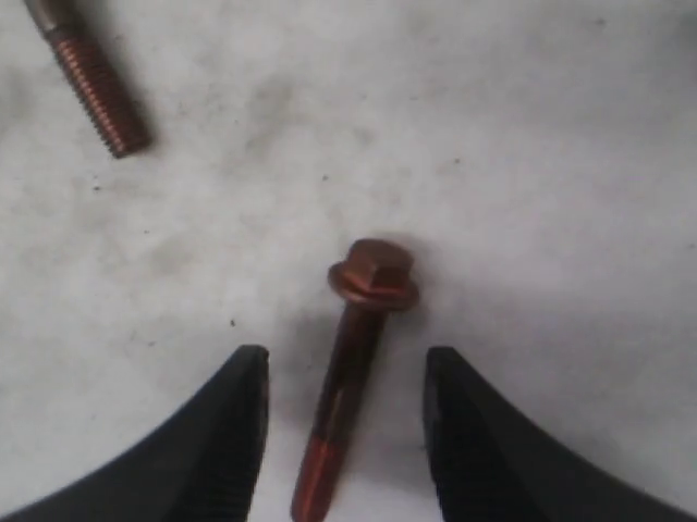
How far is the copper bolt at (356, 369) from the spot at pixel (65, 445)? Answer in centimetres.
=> About 8.7 centimetres
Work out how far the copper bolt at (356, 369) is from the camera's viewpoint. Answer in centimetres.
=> About 12.1 centimetres
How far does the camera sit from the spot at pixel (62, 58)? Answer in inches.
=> About 4.5 inches
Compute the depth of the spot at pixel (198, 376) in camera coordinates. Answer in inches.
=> About 5.4 inches
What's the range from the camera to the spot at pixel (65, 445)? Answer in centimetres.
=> About 14.6 centimetres
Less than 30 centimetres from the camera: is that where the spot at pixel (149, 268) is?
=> Yep
